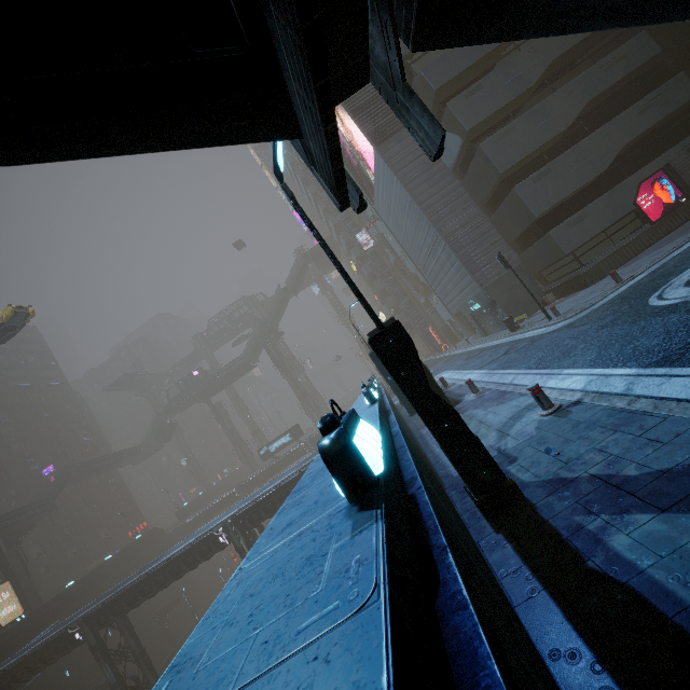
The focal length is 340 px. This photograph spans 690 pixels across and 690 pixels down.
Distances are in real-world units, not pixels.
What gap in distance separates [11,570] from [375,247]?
57932 millimetres

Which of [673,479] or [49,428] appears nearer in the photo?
[673,479]

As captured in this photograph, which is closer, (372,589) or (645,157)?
(372,589)

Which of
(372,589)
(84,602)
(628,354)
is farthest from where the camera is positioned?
(84,602)

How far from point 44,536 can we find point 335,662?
2766 inches

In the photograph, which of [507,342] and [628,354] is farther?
[507,342]

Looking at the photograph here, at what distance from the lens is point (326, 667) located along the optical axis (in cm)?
92

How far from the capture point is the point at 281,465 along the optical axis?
5522cm

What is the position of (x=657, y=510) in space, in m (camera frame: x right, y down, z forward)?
(2.97, 1.58, 3.29)

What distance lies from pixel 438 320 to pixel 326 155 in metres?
41.4

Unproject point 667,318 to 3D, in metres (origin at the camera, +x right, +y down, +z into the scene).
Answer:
(7.00, -0.57, 7.48)

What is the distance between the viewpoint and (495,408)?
9.24 m

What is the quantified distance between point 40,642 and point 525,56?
5042 cm

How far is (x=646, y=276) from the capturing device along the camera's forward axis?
12.3 metres

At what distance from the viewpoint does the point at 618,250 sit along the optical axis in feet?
57.4

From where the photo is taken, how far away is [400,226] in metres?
28.9

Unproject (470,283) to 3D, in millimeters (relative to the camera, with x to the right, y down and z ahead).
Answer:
(8362, -4127, 22969)

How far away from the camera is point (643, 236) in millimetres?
17438

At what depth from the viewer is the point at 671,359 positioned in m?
5.76

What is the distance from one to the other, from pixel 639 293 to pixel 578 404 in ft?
23.2

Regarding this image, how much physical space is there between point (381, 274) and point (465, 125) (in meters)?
30.5

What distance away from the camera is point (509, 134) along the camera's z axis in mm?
18531

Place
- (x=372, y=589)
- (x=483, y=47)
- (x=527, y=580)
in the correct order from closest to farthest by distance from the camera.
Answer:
(x=372, y=589) < (x=527, y=580) < (x=483, y=47)
